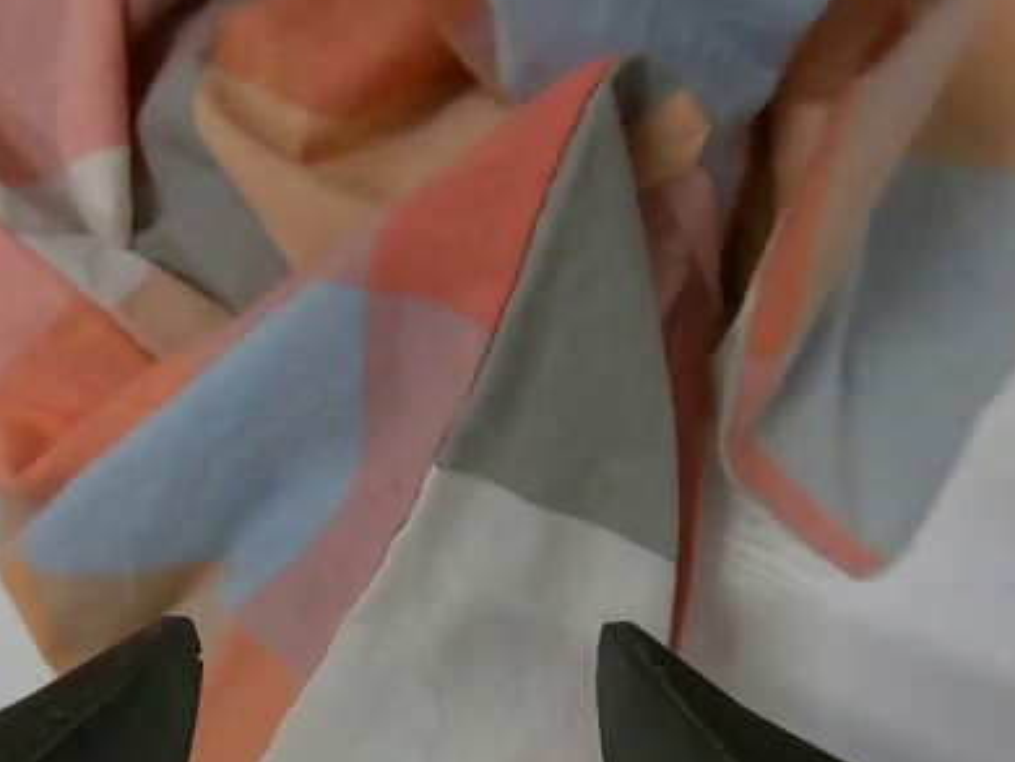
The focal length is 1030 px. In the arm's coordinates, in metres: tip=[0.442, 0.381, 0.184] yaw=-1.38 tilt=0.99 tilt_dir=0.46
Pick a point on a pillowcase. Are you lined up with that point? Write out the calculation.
Pillowcase: pixel (464, 417)
Where the gripper would land if lowered vertically: (560, 624)
Offset right in the image: about -0.013 m
Offset up in the image: about 0.044 m
Image right, in the arm's axes = (cos(yaw), sin(yaw)) = (cos(-1.38), sin(-1.38)) = (0.190, -0.982)
Image up, in the arm's axes = (-sin(yaw), cos(yaw)) = (0.982, 0.190)
Move = offset right * image right + offset up * image up = -0.013 * (0.190, -0.982) + 0.044 * (0.982, 0.190) = (0.041, 0.021) m
Target = tip + move = (0.442, 0.381) + (0.041, 0.021) = (0.483, 0.402) m
Distance to move = sqrt(0.041^2 + 0.021^2) = 0.046 m
Lined up (within 0.02 m)? 0.046 >= 0.02, so no
